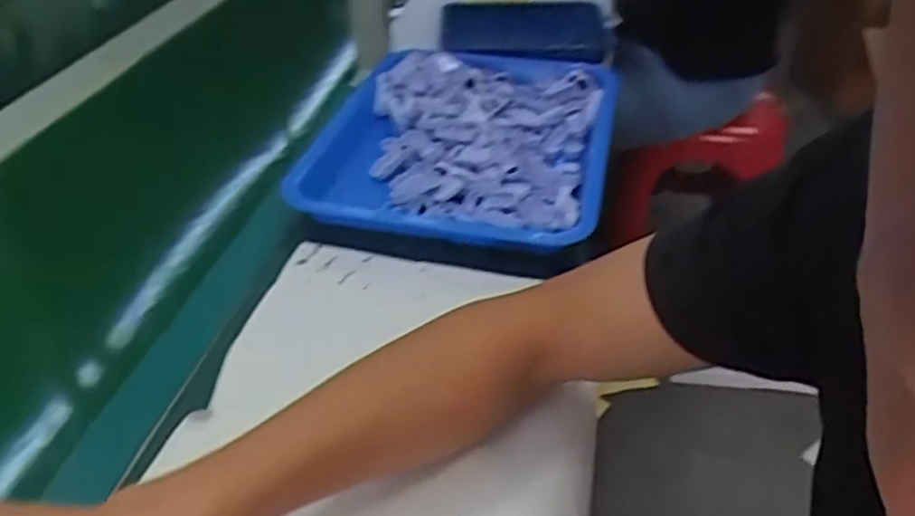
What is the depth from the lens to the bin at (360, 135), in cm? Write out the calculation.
Edges: (281, 182), (600, 216)
Real size across the line of sight ≈ 31.7 cm
Size in pixels = sqrt((600 - 281)^2 + (216 - 182)^2) = 321 px
Focal length ≈ 690 px
Distance = focal length * real size / size in pixels = 690 * 31.7 / 321 = 68.1 cm
